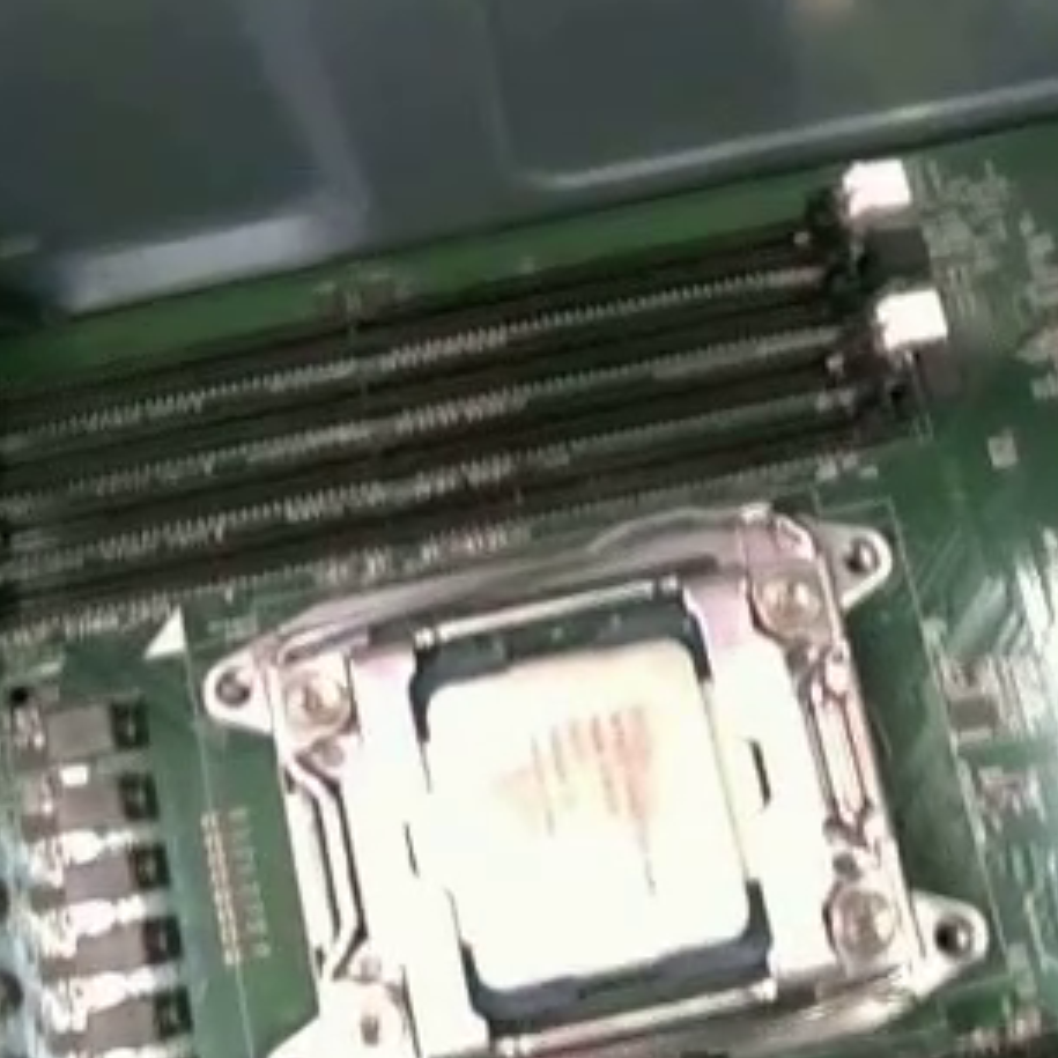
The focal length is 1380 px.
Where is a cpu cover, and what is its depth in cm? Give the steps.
Location: (775, 751)
Edge pixels: (499, 557), (622, 1045)
Size in pixels = √((622 − 499)² + (1045 − 557)²) = 503 px
Actual size ≈ 7.1 cm
Distance = focal length × actual size / size in pixels = 1380 × 7.1 / 503 = 19.5 cm
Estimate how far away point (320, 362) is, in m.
0.21
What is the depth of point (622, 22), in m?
0.17
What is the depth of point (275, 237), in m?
0.21
